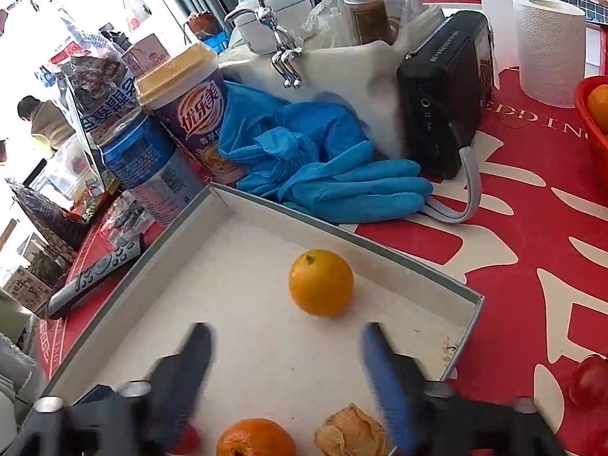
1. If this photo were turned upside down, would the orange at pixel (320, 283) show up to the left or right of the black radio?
Right.
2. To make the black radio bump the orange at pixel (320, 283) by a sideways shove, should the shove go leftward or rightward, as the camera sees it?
Leftward.
